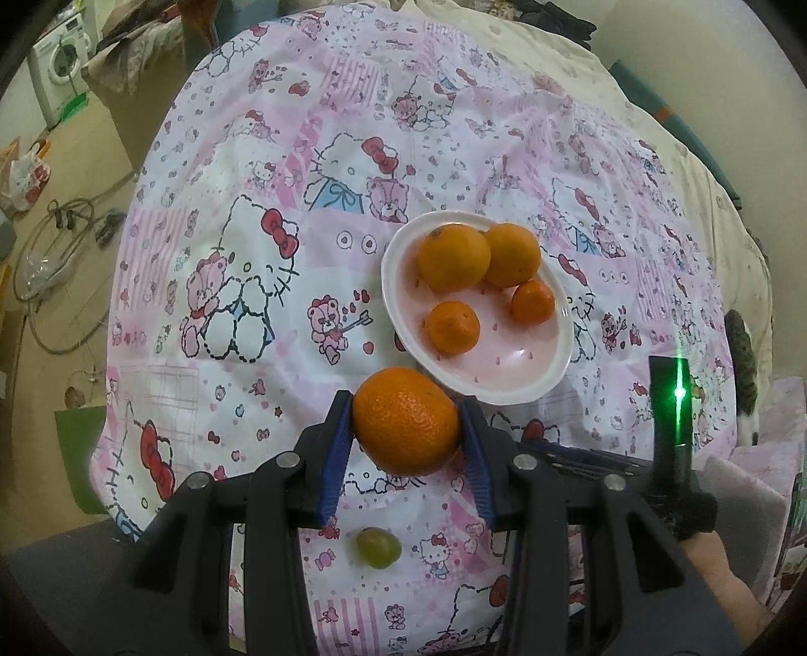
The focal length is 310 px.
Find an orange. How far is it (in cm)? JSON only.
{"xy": [406, 421], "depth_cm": 9.8}
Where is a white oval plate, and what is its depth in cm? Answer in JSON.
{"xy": [524, 391], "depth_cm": 23.8}
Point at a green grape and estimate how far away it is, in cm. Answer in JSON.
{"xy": [378, 547], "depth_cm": 16.8}
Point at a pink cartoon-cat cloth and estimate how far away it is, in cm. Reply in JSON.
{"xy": [242, 166], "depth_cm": 23.5}
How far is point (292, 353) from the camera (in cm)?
20.7
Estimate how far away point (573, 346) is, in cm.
29.3
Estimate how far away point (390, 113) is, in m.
0.363
